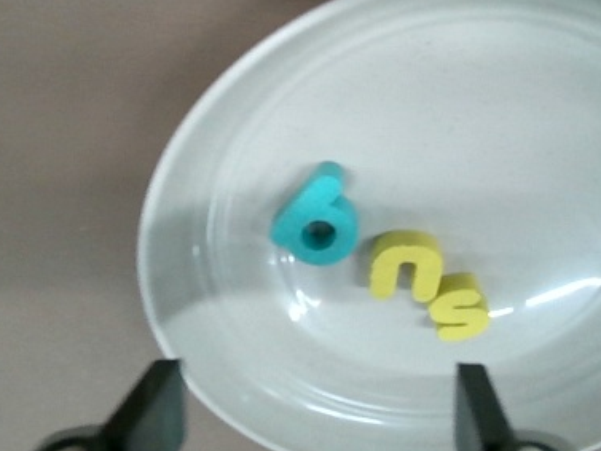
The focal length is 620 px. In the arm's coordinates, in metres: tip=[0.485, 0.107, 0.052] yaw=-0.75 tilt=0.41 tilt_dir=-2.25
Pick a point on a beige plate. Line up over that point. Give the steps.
Beige plate: at (568, 149)
Spot straight below the gripper: (325, 266)
Gap right in the picture ≈ 0.077 m
Gap up in the picture ≈ 0.043 m
Picture right, in the arm's axes = (cos(yaw), sin(yaw)) = (cos(-0.75), sin(-0.75)) = (0.732, -0.682)
Picture up, in the arm's axes = (-sin(yaw), cos(yaw)) = (0.682, 0.732)
Move = gap right * picture right + gap up * picture up = 0.077 * (0.732, -0.682) + 0.043 * (0.682, 0.732) = (0.086, -0.021) m
Goal = tip + move = (0.485, 0.107) + (0.086, -0.021) = (0.571, 0.086) m
Distance to move = sqrt(0.086^2 + (-0.021)^2) = 0.089 m
Lined up before moving (within 0.02 m)? 0.089 >= 0.02, so no
